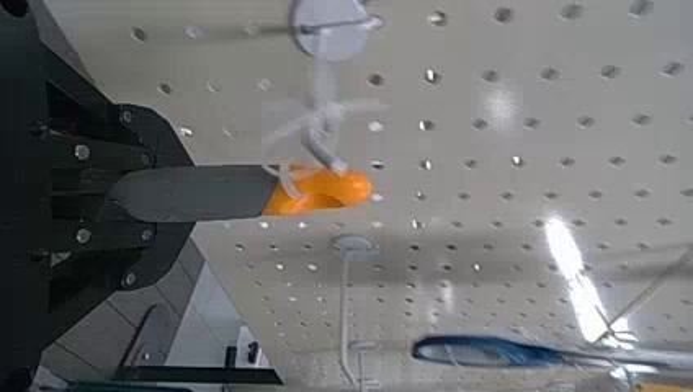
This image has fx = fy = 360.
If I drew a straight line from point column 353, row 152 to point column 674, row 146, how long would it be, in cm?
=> 19
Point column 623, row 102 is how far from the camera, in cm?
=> 19
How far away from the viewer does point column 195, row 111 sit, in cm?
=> 20
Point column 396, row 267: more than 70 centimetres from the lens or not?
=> No
